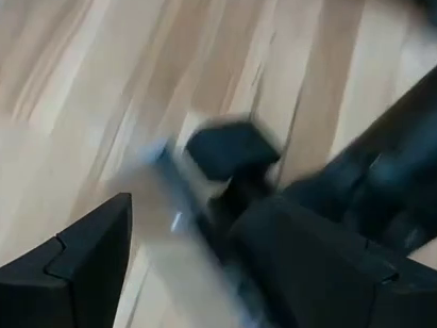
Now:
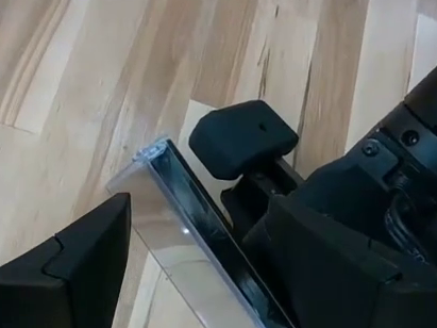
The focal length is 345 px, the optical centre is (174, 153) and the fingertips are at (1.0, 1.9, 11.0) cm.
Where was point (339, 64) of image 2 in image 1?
[327, 87]
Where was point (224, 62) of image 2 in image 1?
[223, 77]
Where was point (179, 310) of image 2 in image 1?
[164, 302]
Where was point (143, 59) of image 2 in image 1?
[148, 70]
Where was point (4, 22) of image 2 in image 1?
[27, 27]
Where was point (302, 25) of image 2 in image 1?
[296, 50]
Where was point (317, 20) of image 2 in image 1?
[309, 48]
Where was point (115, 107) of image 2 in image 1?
[120, 111]
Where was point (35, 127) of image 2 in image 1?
[47, 124]
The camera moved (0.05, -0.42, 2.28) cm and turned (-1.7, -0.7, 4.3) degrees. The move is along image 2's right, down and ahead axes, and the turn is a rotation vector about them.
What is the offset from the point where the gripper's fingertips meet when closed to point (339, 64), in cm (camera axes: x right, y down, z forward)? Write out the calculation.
Same point in image 1: (327, 87)
Lens distortion: small
Without the rotation = (327, 87) rotated by (1.7, 0.7, -4.3) degrees = (327, 64)
Parallax in x = 327 − 339 = -12 px
Pixels from centre = 327 − 174 = 153 px
Depth = (focal length × move right − pixels from centre × move ahead) / parallax = (345 × 0.05 − 153 × 2.28) / (-12) = (17.25 − 348.84) / (-12) = -331.59 / (-12) = 27.6 cm
Right of the camera ≈ 13.4 cm
Down from the camera ≈ -7.2 cm
Offset = (right, down, depth) − fingertips = (13.4, -7.2, 27.6) − (1.0, 1.9, 11.0) = (12.4, -9.1, 16.6) cm
Between the fingers? no
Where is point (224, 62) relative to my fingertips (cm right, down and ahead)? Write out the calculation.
Same point in image 1: (223, 77)
Lens distortion: small
Without the rotation = (223, 77) rotated by (1.7, 0.7, -4.3) degrees = (221, 62)
Parallax in x = 221 − 224 = -3 px, too small to triangulate
Estimated depth ≈ 25.2 cm
Right of the camera = (x − centre x) × depth / focal length = (224 − 174) × 25.2 / 345 = 3.7 cm
Down from the camera = (y − centre y) × depth / focal length = (62 − 153) × 25.2 / 345 = -6.6 cm
Offset = (right, down, depth) − fingertips = (3.7, -6.6, 25.2) − (1.0, 1.9, 11.0) = (2.7, -8.5, 14.2) cm
Between the fingers? no
